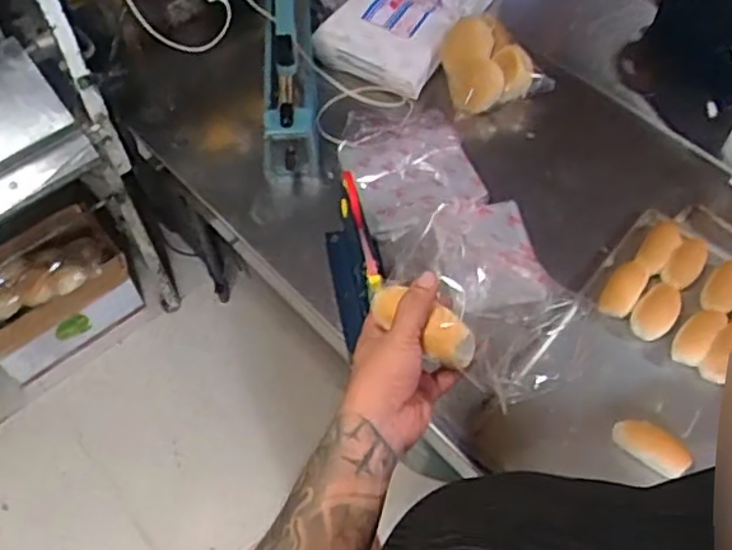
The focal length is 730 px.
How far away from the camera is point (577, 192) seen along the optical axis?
1033 mm

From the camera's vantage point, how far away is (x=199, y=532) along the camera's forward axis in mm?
1468

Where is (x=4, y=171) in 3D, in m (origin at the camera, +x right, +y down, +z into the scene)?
(-0.520, -0.149, 1.032)

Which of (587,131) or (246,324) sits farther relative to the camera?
(246,324)

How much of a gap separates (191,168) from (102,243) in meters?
0.536

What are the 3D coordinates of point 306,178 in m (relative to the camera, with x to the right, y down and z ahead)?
(-0.086, -0.138, 1.037)

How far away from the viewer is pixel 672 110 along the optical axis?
104.8 cm

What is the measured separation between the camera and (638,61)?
1087 mm

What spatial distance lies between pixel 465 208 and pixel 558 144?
0.641 feet

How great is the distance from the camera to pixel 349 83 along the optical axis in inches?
45.01

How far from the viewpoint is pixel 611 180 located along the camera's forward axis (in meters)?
1.030

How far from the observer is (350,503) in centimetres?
49.3

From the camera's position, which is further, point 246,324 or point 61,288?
point 246,324

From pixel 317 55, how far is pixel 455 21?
0.218 m

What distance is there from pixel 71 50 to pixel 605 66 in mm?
771

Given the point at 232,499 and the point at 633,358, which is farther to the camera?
the point at 232,499

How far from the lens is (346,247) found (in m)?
0.973

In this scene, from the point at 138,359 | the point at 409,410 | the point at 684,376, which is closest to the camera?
the point at 409,410

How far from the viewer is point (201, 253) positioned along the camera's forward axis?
1.577m

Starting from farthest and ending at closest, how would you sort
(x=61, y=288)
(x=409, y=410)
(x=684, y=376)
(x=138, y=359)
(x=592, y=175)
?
(x=138, y=359) > (x=61, y=288) > (x=592, y=175) > (x=684, y=376) > (x=409, y=410)

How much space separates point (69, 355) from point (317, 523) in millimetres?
1302

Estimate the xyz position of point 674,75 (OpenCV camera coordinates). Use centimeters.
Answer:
(44.7, -28.9, 106.1)

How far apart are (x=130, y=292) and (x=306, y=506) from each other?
48.85 inches
